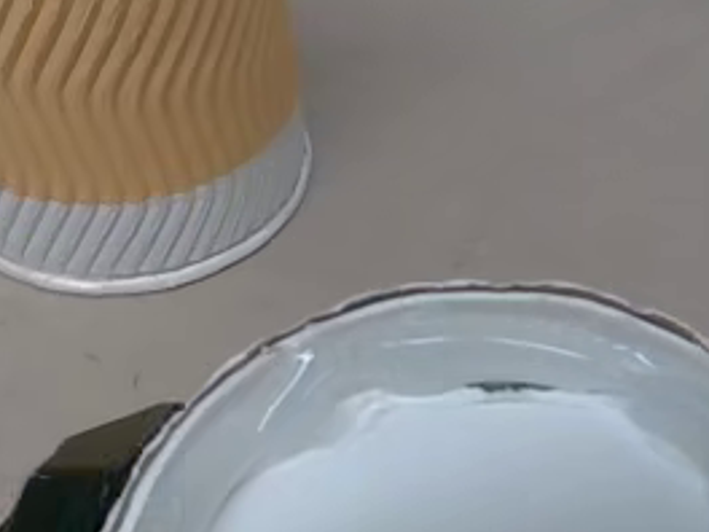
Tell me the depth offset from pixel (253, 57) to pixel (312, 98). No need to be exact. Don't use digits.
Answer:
five centimetres
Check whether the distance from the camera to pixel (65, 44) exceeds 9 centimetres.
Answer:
yes
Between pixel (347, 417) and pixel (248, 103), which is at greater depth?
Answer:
pixel (248, 103)
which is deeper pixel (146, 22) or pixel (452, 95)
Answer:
pixel (452, 95)
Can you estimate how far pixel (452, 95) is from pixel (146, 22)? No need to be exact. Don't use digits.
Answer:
nine centimetres
